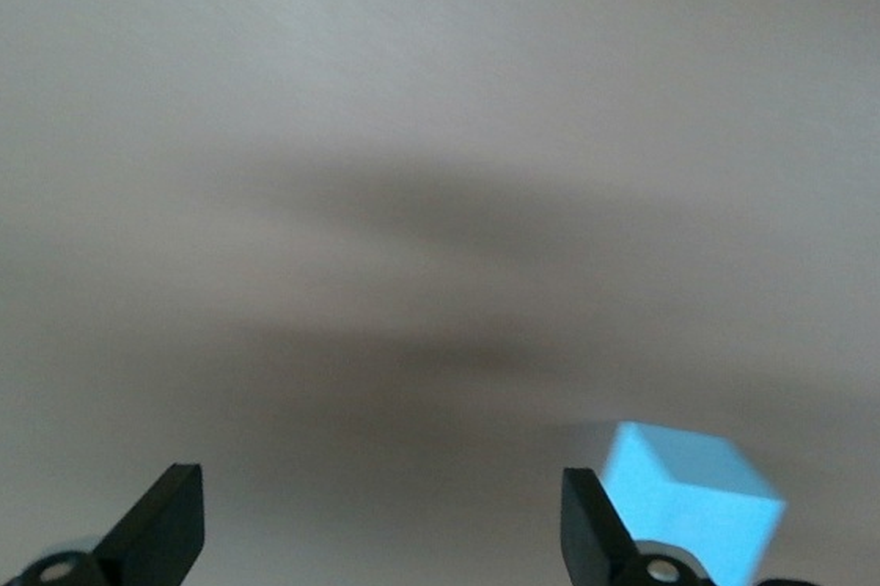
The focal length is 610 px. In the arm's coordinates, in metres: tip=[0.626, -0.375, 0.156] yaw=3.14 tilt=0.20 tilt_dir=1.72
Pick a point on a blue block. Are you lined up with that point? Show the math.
Blue block: pixel (685, 489)
Where the gripper would land: (392, 281)
Gap right in the image: about 0.135 m
Gap up in the image: about -0.087 m
Image right, in the arm's axes = (cos(yaw), sin(yaw)) = (cos(3.14), sin(3.14)) = (-1.000, 0.002)
Image up, in the arm's axes = (-sin(yaw), cos(yaw)) = (-0.002, -1.000)
Move = gap right * image right + gap up * image up = 0.135 * (-1.000, 0.002) + (-0.087) * (-0.002, -1.000) = (-0.135, 0.087) m
New position = tip + move = (0.626, -0.375) + (-0.135, 0.087) = (0.491, -0.288) m
Length of the move = sqrt((-0.135)^2 + 0.087^2) = 0.161 m
Lined up (within 0.02 m)? 0.161 >= 0.02, so no
